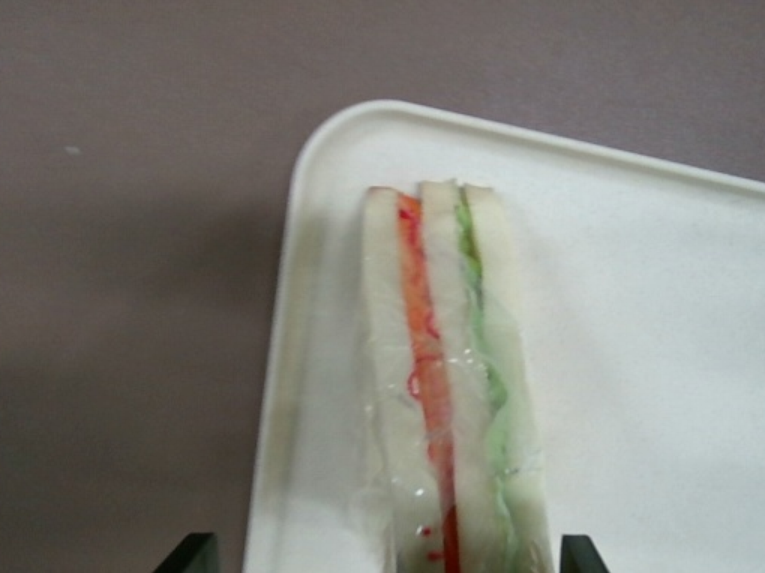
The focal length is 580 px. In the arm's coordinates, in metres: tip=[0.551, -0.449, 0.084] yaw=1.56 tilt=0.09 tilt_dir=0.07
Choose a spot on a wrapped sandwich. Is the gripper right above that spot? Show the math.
Wrapped sandwich: pixel (455, 440)
Spot straight below the gripper: (394, 542)
Gap right in the picture ≈ 0.017 m
Gap up in the picture ≈ 0.034 m
Picture right, in the arm's axes = (cos(yaw), sin(yaw)) = (cos(1.56), sin(1.56)) = (0.011, 1.000)
Picture up, in the arm's axes = (-sin(yaw), cos(yaw)) = (-1.000, 0.011)
Move = gap right · picture right + gap up · picture up = 0.017 · (0.011, 1.000) + 0.034 · (-1.000, 0.011) = (-0.034, 0.017) m
New position = tip + move = (0.551, -0.449) + (-0.034, 0.017) = (0.517, -0.432) m
Distance to move = √((-0.034)² + 0.017²) = 0.038 m
Lined up (within 0.02 m)? 0.038 ≥ 0.02, so no
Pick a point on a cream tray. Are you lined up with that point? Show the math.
Cream tray: pixel (734, 380)
Spot straight below the gripper: (394, 542)
Gap right in the picture ≈ 0.140 m
Gap up in the picture ≈ 0.019 m
Picture right, in the arm's axes = (cos(yaw), sin(yaw)) = (cos(1.56), sin(1.56)) = (0.011, 1.000)
Picture up, in the arm's axes = (-sin(yaw), cos(yaw)) = (-1.000, 0.011)
Move = gap right · picture right + gap up · picture up = 0.140 · (0.011, 1.000) + 0.019 · (-1.000, 0.011) = (-0.017, 0.140) m
New position = tip + move = (0.551, -0.449) + (-0.017, 0.140) = (0.534, -0.309) m
Distance to move = √((-0.017)² + 0.140²) = 0.141 m
Lined up (within 0.02 m)? 0.141 ≥ 0.02, so no
